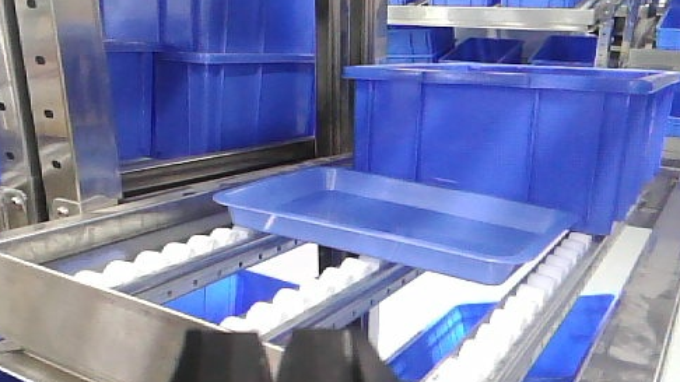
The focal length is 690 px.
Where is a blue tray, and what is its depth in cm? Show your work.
Location: (400, 221)
Edge pixels: (241, 186), (543, 251)
Size in pixels = √((543 - 241)² + (251 - 186)²) = 309 px
Real size ≈ 32.8 cm
Distance from the camera = focal length × real size / size in pixels = 690 × 32.8 / 309 = 73.2 cm
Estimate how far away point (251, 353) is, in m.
0.103
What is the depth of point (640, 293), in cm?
57.2
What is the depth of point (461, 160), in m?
0.820
